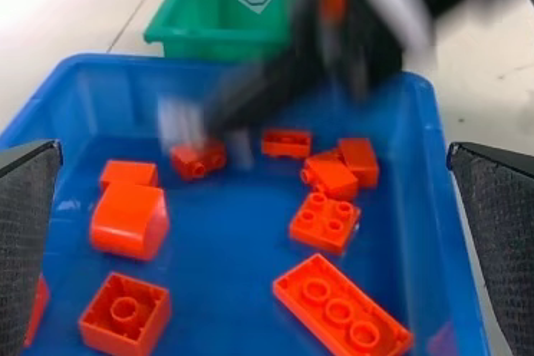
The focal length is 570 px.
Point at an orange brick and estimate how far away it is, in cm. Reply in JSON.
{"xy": [122, 323], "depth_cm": 24.5}
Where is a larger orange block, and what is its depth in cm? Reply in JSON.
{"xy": [339, 315], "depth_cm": 25.0}
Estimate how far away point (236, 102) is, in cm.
24.9
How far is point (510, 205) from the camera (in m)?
0.083
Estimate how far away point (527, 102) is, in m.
0.389
